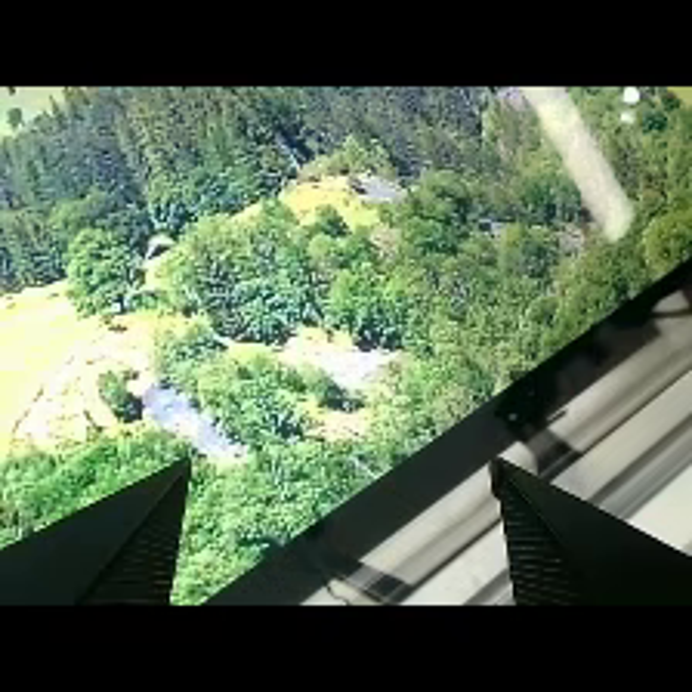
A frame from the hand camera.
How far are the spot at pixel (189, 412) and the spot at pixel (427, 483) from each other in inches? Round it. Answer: Straight line: 6 inches.
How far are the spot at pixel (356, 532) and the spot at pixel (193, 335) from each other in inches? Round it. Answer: Straight line: 6 inches.
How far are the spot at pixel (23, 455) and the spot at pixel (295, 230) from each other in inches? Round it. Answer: Straight line: 7 inches.
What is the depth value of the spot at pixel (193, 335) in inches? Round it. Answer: Estimated at 16 inches.
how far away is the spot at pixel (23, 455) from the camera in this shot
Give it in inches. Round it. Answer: Looks like 15 inches.
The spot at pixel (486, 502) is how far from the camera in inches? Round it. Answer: Roughly 17 inches from the viewpoint.
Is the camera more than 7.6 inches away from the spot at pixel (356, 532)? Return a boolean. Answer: true
